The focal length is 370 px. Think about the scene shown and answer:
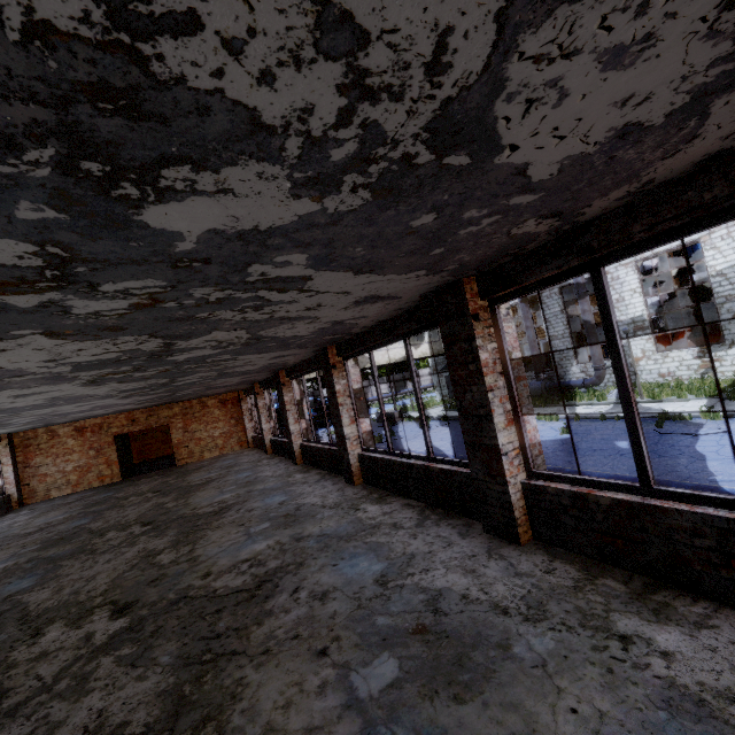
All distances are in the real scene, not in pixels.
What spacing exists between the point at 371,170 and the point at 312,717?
3510 mm

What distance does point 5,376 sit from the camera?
4555 mm

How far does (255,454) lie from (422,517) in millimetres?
13059

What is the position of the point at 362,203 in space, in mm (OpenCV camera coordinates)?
(-29, -920, 2066)

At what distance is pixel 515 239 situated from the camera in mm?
3307

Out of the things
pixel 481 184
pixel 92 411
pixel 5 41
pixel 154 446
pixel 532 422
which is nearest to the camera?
pixel 5 41

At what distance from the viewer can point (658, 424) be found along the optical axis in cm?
1185

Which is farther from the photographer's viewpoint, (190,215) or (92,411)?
(92,411)

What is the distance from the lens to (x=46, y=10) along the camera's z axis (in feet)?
2.78

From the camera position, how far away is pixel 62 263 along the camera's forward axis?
2037 mm

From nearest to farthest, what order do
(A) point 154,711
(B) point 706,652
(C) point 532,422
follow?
(B) point 706,652 → (A) point 154,711 → (C) point 532,422

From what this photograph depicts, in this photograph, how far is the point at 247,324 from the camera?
14.7ft

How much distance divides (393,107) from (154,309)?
268 cm

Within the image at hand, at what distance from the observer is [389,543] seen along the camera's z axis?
501 centimetres

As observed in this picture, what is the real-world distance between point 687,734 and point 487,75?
3368mm

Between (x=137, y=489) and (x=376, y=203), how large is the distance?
1578 centimetres

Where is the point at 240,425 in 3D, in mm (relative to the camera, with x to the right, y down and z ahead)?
(-7111, 3250, 20594)

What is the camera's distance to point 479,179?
2.07m

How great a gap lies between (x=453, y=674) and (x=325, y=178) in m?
3.38

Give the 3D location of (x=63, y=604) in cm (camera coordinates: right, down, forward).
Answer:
(-432, 337, 523)

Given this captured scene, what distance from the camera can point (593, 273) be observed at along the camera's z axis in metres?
3.38

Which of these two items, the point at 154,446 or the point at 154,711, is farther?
the point at 154,446
